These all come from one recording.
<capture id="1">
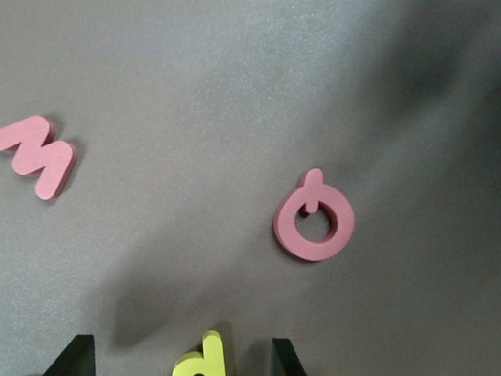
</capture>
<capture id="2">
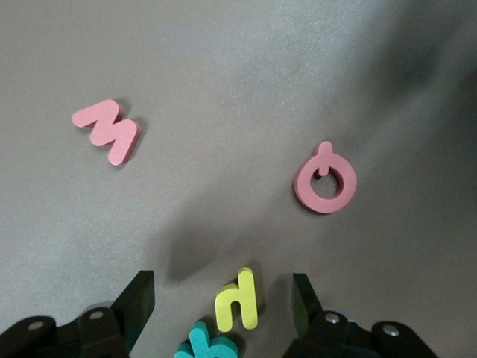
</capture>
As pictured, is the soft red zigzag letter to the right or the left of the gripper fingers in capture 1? Left
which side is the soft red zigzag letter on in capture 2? Left
